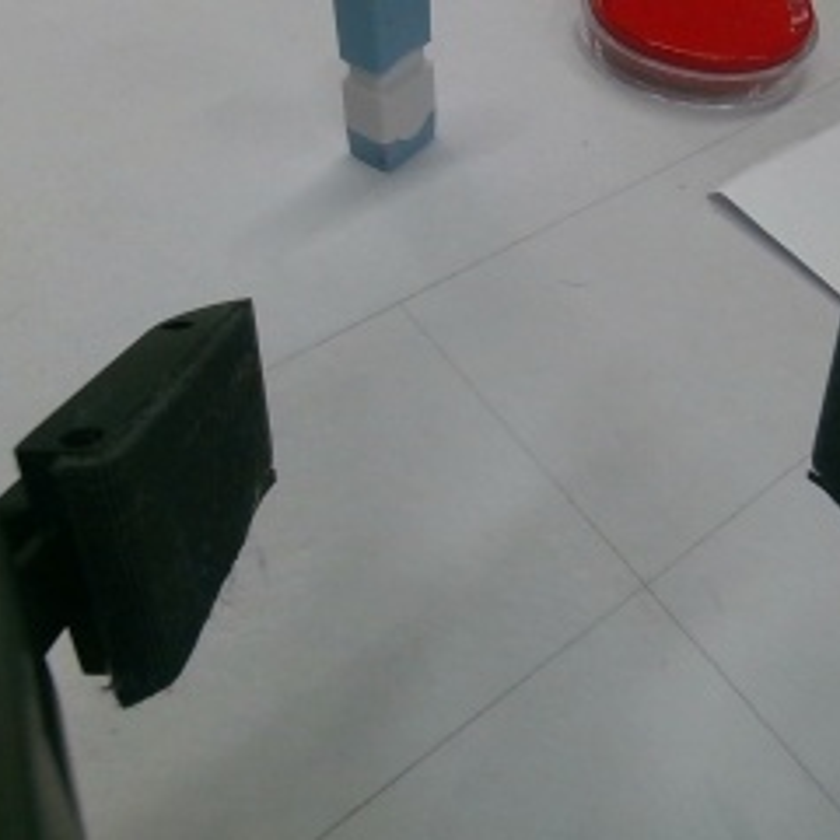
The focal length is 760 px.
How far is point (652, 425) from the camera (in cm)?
17.5
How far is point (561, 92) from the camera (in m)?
0.24
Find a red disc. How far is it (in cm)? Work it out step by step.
Location: (712, 43)
Opposite edges: (614, 36), (806, 36)
Span in the image = 806 - 614 = 192 px
Real span ≈ 6.3 cm
Depth = focal length * real span / span in the image = 760 * 6.3 / 192 = 24.9 cm
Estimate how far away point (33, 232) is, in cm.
19.4
